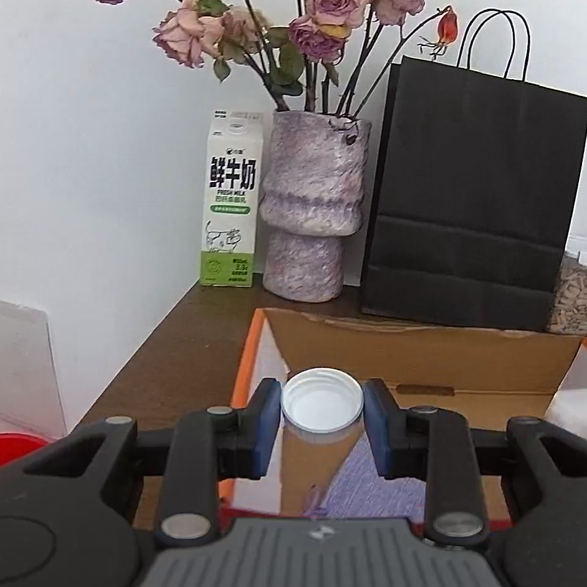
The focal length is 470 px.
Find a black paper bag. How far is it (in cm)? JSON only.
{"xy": [477, 208], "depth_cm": 55.1}
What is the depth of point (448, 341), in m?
0.415
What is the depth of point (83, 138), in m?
0.668
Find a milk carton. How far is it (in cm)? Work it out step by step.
Position in the image: (232, 208)
Edges: (226, 287), (237, 112)
Apparent span = √((237 − 226)² + (287 − 112)²) = 175 px
True span ≈ 23.3 cm
Depth = focal length × true span ÷ apparent span = 470 × 23.3 ÷ 175 = 62.6 cm
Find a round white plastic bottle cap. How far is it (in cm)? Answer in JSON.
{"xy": [323, 399], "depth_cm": 15.2}
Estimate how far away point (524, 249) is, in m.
0.555
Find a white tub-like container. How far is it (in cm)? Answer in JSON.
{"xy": [586, 414], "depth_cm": 27.2}
